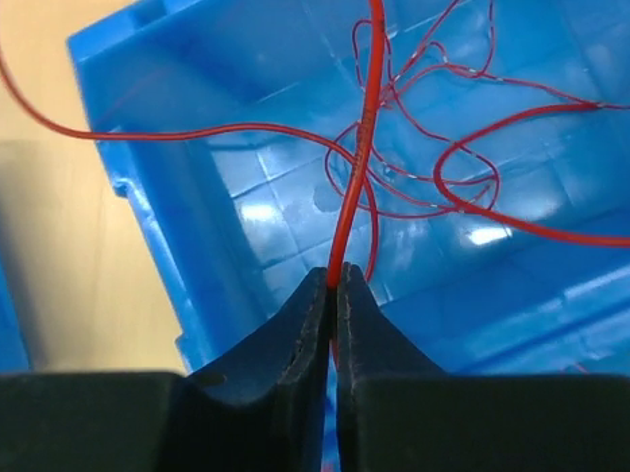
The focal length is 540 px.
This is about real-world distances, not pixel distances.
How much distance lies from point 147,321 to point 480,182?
0.642 feet

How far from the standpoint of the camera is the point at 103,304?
0.311 metres

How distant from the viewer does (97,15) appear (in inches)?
12.10

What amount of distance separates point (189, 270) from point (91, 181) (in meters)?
0.105

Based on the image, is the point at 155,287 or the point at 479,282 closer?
the point at 479,282

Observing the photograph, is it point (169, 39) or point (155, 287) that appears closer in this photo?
point (169, 39)

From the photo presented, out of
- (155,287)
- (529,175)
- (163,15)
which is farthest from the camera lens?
(155,287)

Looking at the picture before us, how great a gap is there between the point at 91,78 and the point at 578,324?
187mm

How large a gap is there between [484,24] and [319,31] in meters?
0.090

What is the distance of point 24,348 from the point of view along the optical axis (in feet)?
0.974

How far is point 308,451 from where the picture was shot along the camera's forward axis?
77 millimetres

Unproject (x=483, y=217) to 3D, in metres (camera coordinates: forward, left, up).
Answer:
(0.264, -0.085, 0.009)

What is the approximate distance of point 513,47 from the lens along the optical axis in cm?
25.6

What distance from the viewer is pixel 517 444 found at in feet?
0.102

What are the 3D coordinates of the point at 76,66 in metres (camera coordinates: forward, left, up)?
(0.190, 0.084, 0.060)

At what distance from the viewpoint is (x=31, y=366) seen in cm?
30.8

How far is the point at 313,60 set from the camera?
0.852ft

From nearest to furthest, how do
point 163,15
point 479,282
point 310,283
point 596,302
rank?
point 310,283 < point 596,302 < point 163,15 < point 479,282

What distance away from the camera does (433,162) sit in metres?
0.268

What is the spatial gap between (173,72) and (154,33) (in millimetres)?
31

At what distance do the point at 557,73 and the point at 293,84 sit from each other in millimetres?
134

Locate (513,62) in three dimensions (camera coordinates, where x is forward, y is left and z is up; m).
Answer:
(0.256, -0.099, 0.087)

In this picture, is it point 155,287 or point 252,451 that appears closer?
point 252,451
